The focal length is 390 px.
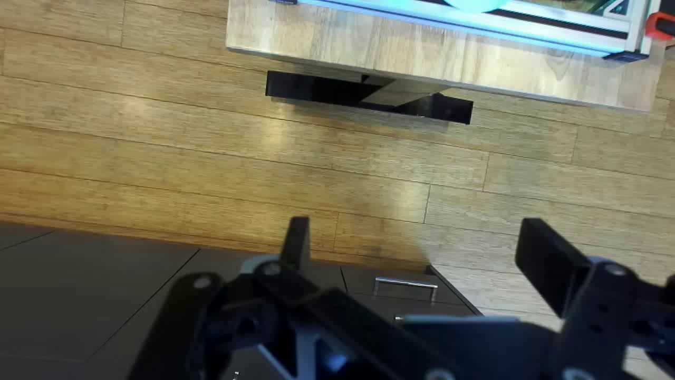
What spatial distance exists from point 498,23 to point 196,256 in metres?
0.955

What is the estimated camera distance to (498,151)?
1349 mm

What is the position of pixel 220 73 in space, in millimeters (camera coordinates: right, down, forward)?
(-379, -374, 1224)

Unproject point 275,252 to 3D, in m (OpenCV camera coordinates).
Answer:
(-0.221, 0.208, 1.320)

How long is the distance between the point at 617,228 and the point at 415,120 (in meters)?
0.874

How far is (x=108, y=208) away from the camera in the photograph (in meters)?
1.251

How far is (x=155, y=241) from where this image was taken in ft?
3.916

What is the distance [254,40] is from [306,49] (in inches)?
2.88

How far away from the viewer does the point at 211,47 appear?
121.0 cm

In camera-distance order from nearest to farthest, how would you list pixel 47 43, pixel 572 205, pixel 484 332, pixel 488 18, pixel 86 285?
1. pixel 484 332
2. pixel 488 18
3. pixel 86 285
4. pixel 47 43
5. pixel 572 205

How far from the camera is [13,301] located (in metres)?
0.690

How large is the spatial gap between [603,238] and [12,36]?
2070 mm

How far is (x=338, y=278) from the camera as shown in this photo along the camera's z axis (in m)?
1.104

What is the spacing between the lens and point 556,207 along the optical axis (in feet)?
4.596

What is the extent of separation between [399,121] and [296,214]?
470mm

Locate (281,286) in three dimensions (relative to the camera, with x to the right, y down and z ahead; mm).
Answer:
(-16, 26, 107)

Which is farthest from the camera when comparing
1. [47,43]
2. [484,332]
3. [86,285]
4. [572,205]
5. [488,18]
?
[572,205]

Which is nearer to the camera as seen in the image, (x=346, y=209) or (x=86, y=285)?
(x=86, y=285)

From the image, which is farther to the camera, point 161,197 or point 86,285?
point 161,197

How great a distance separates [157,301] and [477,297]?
1086 mm

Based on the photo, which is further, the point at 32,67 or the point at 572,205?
the point at 572,205

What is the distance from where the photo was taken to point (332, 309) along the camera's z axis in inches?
3.55

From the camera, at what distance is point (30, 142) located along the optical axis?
1.202 meters
